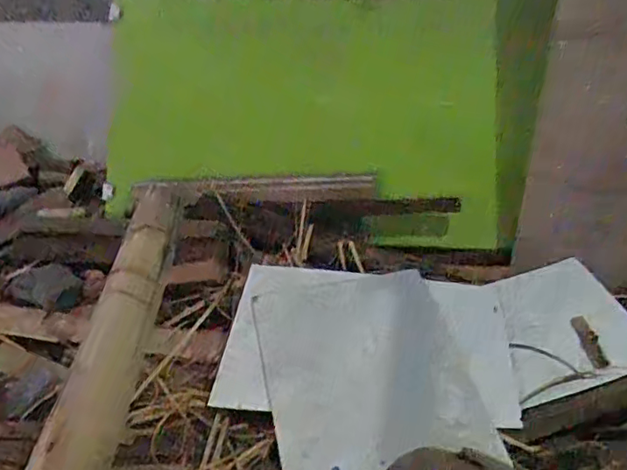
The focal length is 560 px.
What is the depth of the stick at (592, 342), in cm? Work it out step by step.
Endpoints: (578, 316), (602, 368)
Actual span ≈ 10.7 cm
Span in pixels = √((602 - 578)² + (368 - 316)²) = 57 px
Depth = focal length × actual span / span in pixels = 560 × 10.7 / 57 = 105.1 cm
